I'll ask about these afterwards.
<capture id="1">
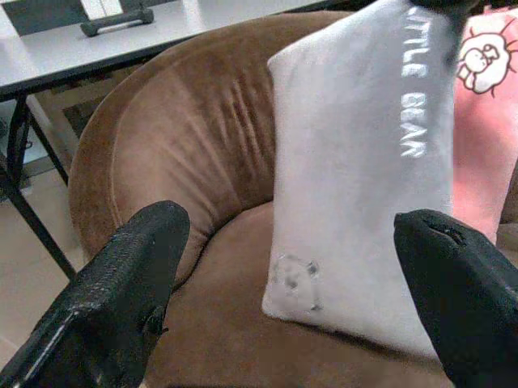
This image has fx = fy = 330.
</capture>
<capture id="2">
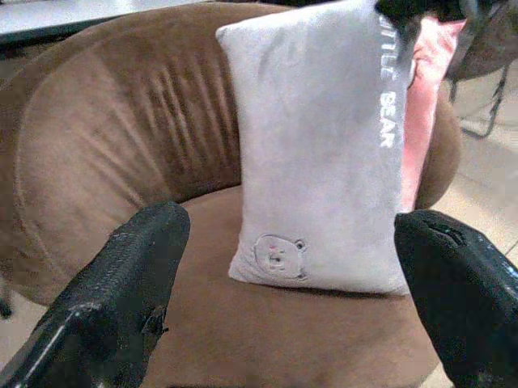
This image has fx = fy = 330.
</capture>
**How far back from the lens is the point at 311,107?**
~424 mm.

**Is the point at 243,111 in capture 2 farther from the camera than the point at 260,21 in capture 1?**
Nope.

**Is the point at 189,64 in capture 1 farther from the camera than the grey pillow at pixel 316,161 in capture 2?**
Yep.

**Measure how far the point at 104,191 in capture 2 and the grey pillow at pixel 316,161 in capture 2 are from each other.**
~357 mm.

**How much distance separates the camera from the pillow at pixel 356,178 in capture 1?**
~373 mm.

